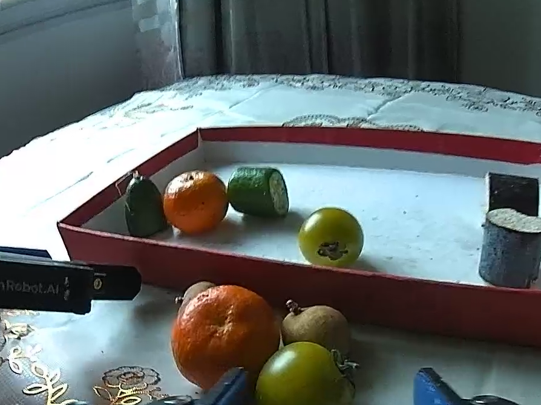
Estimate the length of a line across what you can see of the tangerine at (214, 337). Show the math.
True span ≈ 4.4 cm
Opposite edges: (171, 344), (279, 327)
Span in the image = sqrt((279 - 171)^2 + (344 - 327)^2) = 109 px
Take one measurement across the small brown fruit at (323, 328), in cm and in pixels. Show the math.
True span ≈ 2.8 cm
Opposite edges: (283, 320), (350, 334)
Span in the image = sqrt((350 - 283)^2 + (334 - 320)^2) = 68 px
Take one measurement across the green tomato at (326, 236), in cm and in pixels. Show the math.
True span ≈ 3.4 cm
Opposite edges: (299, 233), (363, 240)
Span in the image = sqrt((363 - 299)^2 + (240 - 233)^2) = 64 px
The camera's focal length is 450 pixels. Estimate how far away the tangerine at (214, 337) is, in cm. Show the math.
Distance from the camera = focal length * true span / span in the image = 450 * 4.4 / 109 = 18.2 cm
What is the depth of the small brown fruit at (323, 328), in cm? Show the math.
Distance from the camera = focal length * true span / span in the image = 450 * 2.8 / 68 = 18.5 cm
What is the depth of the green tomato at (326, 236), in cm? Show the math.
Distance from the camera = focal length * true span / span in the image = 450 * 3.4 / 64 = 23.9 cm
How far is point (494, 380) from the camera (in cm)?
18.1
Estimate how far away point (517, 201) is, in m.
0.25
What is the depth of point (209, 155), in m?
0.40
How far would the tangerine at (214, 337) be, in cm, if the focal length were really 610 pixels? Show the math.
Distance from the camera = focal length * true span / span in the image = 610 * 4.4 / 109 = 24.6 cm
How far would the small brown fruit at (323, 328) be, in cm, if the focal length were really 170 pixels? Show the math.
Distance from the camera = focal length * true span / span in the image = 170 * 2.8 / 68 = 7.0 cm
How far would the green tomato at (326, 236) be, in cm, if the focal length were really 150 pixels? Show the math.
Distance from the camera = focal length * true span / span in the image = 150 * 3.4 / 64 = 8.0 cm
